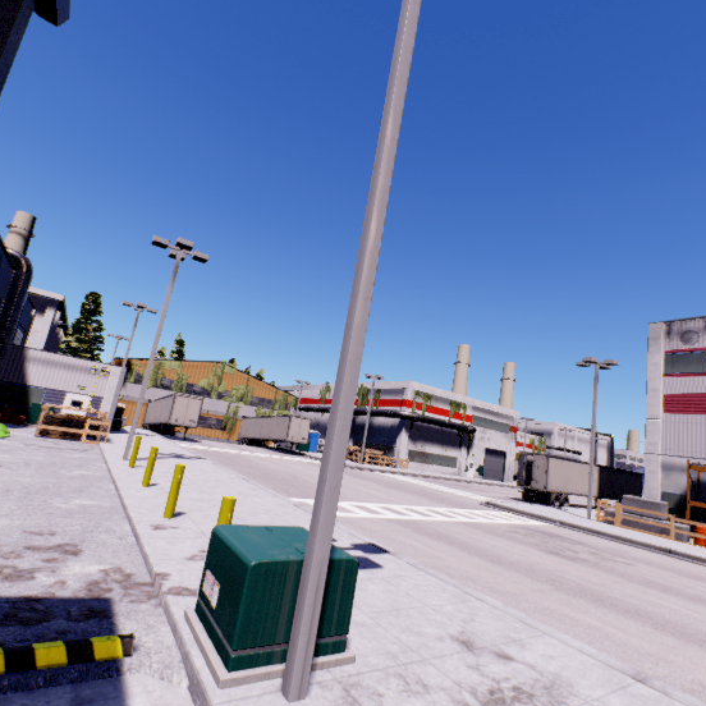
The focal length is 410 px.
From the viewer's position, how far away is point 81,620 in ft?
15.5

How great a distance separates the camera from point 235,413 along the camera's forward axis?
2233 inches

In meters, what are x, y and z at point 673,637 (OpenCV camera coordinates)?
(6.05, 5.38, 7.44)

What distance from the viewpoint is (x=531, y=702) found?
4.17 metres

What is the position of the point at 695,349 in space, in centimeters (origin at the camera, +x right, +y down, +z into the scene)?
(2453, -19, 2870)

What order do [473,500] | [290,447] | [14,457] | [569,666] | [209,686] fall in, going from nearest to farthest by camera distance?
[209,686]
[569,666]
[14,457]
[473,500]
[290,447]

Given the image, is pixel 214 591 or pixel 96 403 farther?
pixel 96 403

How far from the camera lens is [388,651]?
4.78 metres

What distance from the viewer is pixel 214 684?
371 cm

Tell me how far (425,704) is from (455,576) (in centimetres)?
583

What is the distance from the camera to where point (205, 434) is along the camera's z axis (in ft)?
179

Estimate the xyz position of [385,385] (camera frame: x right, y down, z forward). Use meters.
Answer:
(4.51, 4.55, 55.75)

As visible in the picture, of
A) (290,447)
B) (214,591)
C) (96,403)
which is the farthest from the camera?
(290,447)

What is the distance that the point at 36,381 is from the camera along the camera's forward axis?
95.1ft

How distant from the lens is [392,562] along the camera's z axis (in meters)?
8.57

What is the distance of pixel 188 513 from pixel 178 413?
31259mm

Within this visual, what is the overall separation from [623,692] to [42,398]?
34910 mm

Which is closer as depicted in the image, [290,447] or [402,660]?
[402,660]

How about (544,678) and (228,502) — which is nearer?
(544,678)

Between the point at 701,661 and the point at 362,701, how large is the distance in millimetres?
6584

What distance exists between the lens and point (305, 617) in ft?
12.4

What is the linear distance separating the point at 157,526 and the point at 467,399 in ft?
174

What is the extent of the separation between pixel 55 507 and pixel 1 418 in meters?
23.8
